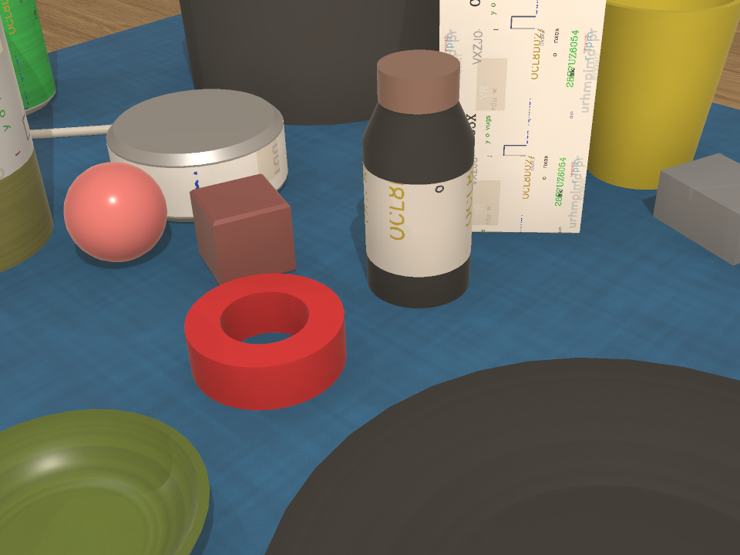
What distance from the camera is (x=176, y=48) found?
24.56 inches

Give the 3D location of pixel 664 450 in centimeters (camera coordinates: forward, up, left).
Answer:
(27.5, -5.3, -9.0)

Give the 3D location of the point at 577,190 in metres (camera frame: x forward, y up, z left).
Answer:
(0.388, 0.038, -0.090)

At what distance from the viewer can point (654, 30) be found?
0.382 metres

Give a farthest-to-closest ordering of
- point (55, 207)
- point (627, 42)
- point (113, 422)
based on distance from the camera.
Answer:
point (55, 207) > point (627, 42) > point (113, 422)

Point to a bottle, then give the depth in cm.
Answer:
(418,182), 32.6 cm

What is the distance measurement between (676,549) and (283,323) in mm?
162

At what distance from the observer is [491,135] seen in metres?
0.377

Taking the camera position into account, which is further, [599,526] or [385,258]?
[385,258]

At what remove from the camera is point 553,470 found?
0.895 feet

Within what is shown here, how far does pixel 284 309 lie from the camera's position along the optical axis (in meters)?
0.339

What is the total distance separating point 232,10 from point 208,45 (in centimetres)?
3.4

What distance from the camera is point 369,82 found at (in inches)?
19.67

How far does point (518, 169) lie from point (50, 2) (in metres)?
2.809

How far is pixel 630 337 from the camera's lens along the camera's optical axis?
0.337m

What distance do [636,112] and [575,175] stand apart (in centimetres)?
5.2

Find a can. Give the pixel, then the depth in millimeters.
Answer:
(200, 142), 410 millimeters

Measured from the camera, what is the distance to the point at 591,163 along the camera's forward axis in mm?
445

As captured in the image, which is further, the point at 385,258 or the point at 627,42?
the point at 627,42
